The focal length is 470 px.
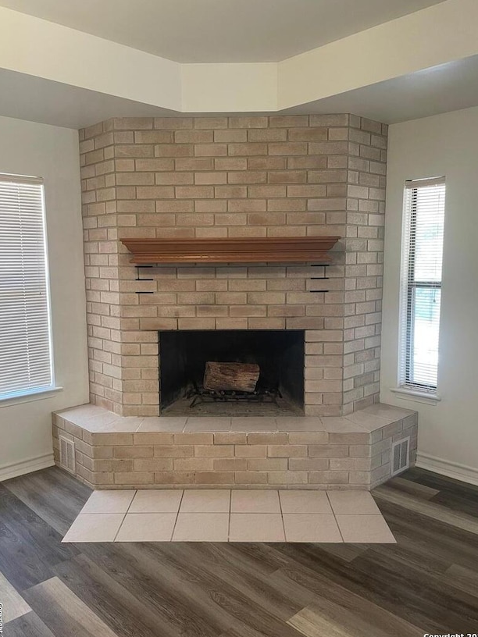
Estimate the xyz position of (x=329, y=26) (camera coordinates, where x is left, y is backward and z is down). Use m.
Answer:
(-0.47, -2.48, -1.54)

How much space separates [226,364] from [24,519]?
1681mm

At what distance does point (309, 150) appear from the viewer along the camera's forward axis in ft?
10.2

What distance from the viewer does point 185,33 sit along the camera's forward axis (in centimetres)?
253

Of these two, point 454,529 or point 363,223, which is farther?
point 363,223

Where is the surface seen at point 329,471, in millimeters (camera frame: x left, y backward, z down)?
(-582, -3017, 981)

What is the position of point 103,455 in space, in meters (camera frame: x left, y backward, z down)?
(0.87, -3.03, 0.88)

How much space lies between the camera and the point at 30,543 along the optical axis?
2503mm

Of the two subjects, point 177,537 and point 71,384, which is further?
point 71,384

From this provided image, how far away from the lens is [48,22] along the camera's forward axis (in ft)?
7.92

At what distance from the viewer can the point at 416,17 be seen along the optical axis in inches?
92.7

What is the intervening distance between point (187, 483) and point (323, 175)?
2.20 meters

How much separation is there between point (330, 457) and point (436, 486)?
2.43ft

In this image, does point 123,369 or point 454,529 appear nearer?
point 454,529

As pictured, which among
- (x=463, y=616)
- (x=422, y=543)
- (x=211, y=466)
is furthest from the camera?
(x=211, y=466)

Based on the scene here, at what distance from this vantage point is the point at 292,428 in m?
3.05

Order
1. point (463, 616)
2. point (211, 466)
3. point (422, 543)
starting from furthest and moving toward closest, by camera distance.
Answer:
1. point (211, 466)
2. point (422, 543)
3. point (463, 616)

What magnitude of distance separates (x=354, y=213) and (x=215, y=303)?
1.13 meters

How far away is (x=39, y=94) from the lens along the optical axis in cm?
268

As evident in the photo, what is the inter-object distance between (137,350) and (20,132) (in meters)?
1.67

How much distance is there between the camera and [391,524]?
2.64 metres

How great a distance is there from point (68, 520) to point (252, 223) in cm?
214

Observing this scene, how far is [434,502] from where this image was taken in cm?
288
